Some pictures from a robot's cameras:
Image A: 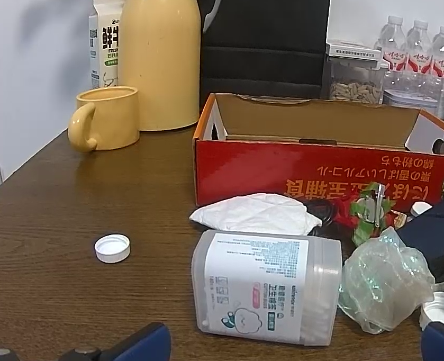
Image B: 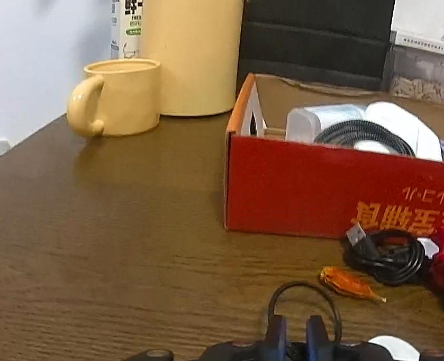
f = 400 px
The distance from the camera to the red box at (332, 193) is 24.7 cm.
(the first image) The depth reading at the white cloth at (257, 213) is 33.3 cm.
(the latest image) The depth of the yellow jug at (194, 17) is 46.5 cm.
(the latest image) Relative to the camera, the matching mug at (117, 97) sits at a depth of 42.8 cm.
